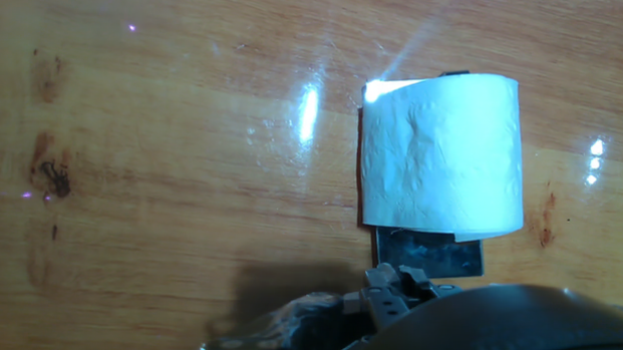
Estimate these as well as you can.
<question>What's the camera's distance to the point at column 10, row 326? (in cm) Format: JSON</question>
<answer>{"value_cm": 39.4}</answer>
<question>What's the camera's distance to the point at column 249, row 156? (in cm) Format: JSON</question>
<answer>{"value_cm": 40.9}</answer>
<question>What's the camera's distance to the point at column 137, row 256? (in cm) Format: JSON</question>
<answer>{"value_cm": 40.2}</answer>
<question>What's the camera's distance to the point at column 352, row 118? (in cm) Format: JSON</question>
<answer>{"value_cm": 41.5}</answer>
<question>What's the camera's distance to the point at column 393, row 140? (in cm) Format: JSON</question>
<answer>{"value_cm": 34.9}</answer>
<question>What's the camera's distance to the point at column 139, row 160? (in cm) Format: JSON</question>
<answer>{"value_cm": 40.3}</answer>
